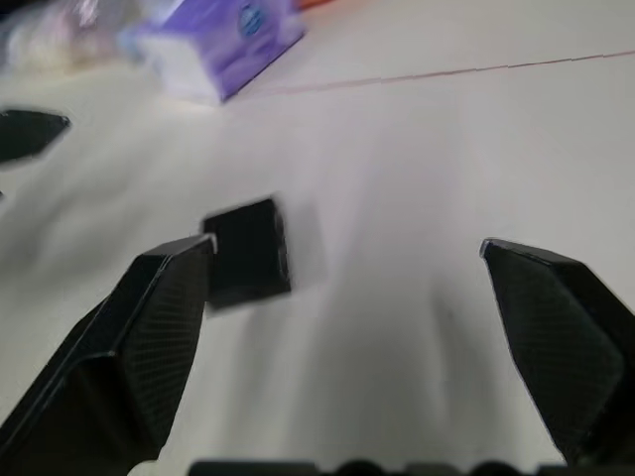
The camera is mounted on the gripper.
What is the distance between the spot at pixel <589, 346> and the spot at pixel <553, 63>, measured point to point (centimetres)? Round it. Answer in a sentence.

The distance of the spot at pixel <589, 346> from the spot at pixel <553, 63> is about 24 centimetres.

Camera-to-spot at pixel <406, 352> range (centimetres)? Round it. Answer in a sentence.

The estimated depth of the spot at pixel <406, 352> from the camera is 15 centimetres.

Estimate the camera's range to the spot at pixel <589, 346>. Answer in centimetres. Round it. Answer in a sentence.

The spot at pixel <589, 346> is at a depth of 6 centimetres.

how far between the spot at pixel <406, 352> and the spot at pixel <388, 256>
Answer in centimetres. Round it. Reply in plain English.

Straight-line distance, the spot at pixel <406, 352> to the spot at pixel <388, 256>: 5 centimetres.

Find the depth of the spot at pixel <596, 293>. Answer in centimetres. Round it. Answer in a sentence.

The photo places the spot at pixel <596, 293> at a depth of 7 centimetres.

what is distance of the spot at pixel <388, 256> to the camera
Answer in centimetres. Round it. Answer in a sentence.

The camera sees the spot at pixel <388, 256> at a depth of 18 centimetres.

How distant is the spot at pixel <596, 58> from the spot at pixel <596, 293> (centimetres)? Round it. Answer in a sentence.

distance from the spot at pixel <596, 293> to the spot at pixel <596, 58> is roughly 24 centimetres

From this vantage point, how far off is the spot at pixel <553, 63> (centimetres)? Round it. Answer in a sentence.

The spot at pixel <553, 63> appears at a camera distance of 24 centimetres.

